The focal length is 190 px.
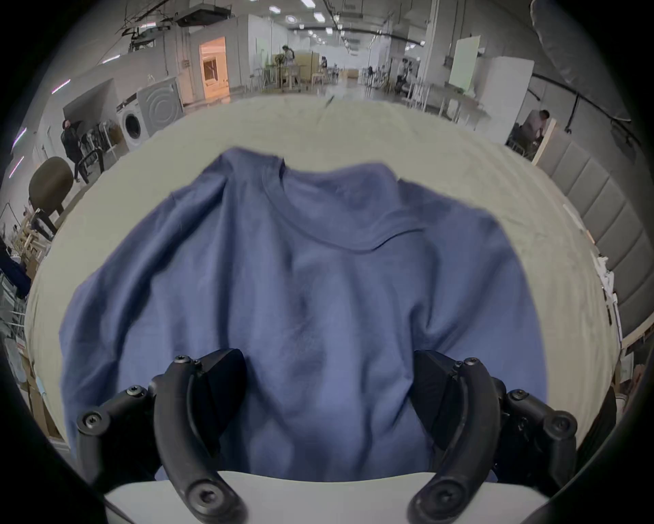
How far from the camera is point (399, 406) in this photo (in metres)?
0.099

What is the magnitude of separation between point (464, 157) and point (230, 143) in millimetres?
440

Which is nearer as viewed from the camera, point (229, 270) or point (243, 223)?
point (229, 270)

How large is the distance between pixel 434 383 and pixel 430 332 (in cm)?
5.1

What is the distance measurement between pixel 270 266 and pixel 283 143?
197mm

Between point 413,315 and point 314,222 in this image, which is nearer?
point 413,315

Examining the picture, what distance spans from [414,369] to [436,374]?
2.7 cm

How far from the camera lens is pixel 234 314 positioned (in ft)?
0.453

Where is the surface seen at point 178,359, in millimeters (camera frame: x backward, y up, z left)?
(-75, -51, 79)

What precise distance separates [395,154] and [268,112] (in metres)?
0.364

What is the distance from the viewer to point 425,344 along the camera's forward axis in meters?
0.130

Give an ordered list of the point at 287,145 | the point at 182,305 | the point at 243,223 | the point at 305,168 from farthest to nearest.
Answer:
the point at 287,145
the point at 305,168
the point at 243,223
the point at 182,305

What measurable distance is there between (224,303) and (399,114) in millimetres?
636

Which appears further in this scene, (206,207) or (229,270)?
(206,207)

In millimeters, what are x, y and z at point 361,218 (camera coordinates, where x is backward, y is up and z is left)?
(-179, 42, -33)

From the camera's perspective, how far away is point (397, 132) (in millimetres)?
313

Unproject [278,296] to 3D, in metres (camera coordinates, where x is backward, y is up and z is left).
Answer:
(-0.140, -0.025, 0.036)

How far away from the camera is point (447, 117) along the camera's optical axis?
2974 mm

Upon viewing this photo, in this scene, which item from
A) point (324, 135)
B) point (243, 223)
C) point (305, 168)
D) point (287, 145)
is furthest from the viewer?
point (324, 135)

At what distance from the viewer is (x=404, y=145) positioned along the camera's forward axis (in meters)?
0.269

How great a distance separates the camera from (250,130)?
11.27 inches

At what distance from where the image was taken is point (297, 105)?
1.412 feet

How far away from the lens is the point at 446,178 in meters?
0.215
